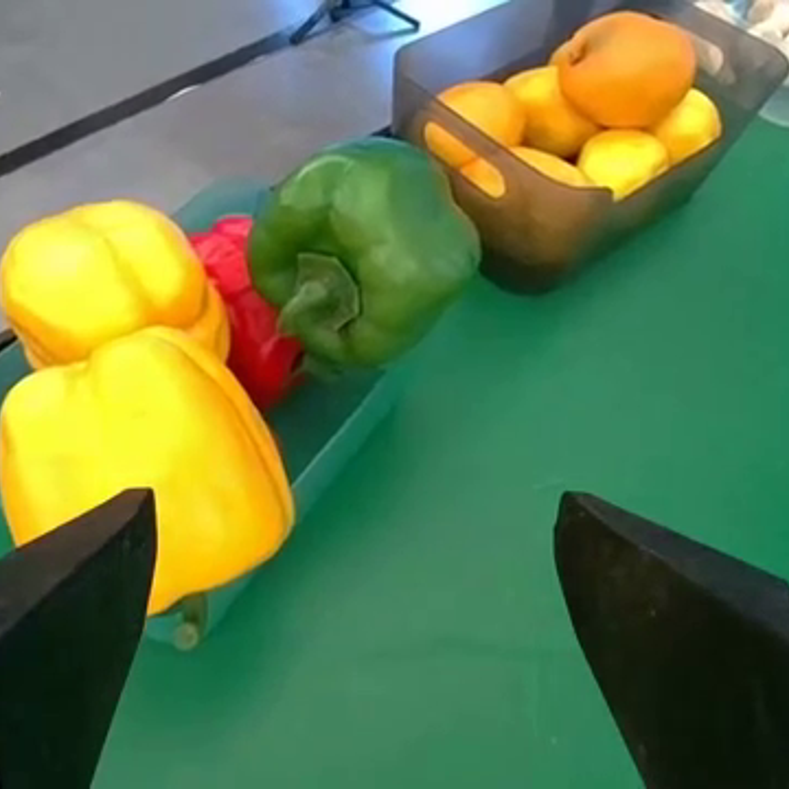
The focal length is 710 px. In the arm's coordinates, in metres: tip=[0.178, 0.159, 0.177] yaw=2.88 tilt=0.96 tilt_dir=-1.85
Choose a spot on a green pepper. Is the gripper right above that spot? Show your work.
Green pepper: at (362, 244)
Going straight down, the gripper lands at: (307, 746)
Error right in the image ~ 0.013 m
Error up in the image ~ 0.128 m
Image right, in the arm's axes = (cos(yaw), sin(yaw)) = (cos(2.88), sin(2.88)) = (-0.966, 0.259)
Image up, in the arm's axes = (-sin(yaw), cos(yaw)) = (-0.259, -0.966)
Move = error right * image right + error up * image up = 0.013 * (-0.966, 0.259) + 0.128 * (-0.259, -0.966) = (-0.046, -0.120) m
Goal = tip + move = (0.178, 0.159) + (-0.046, -0.120) = (0.132, 0.039) m
Distance to move = sqrt((-0.046)**2 + (-0.120)**2) = 0.129 m
Lined up (within 0.02 m)? 0.129 >= 0.02, so no
